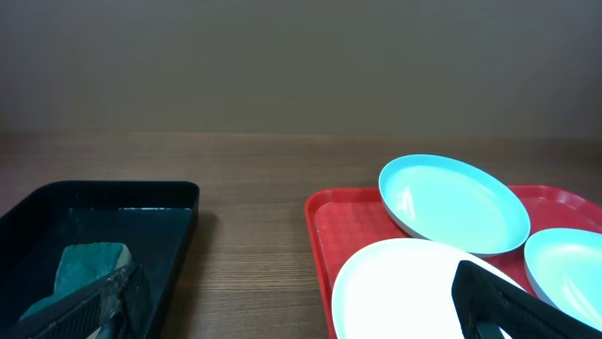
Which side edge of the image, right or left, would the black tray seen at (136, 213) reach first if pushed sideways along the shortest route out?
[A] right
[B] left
B
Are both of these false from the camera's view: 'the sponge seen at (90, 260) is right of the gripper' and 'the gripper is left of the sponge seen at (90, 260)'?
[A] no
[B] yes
B
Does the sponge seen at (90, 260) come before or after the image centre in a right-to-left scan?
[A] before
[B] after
B
